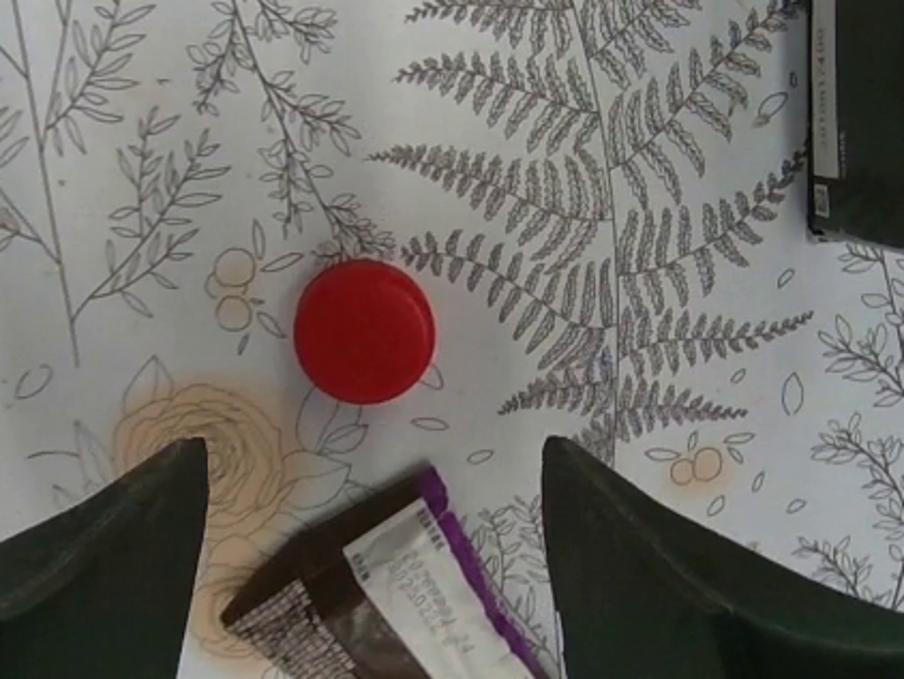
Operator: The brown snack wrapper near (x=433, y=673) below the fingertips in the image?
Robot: Yes.
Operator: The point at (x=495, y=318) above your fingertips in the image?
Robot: Yes.
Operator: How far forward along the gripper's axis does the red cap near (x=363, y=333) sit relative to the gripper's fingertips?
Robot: Around 1.6 inches forward.
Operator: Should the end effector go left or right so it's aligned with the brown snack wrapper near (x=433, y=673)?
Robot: Hmm, right.
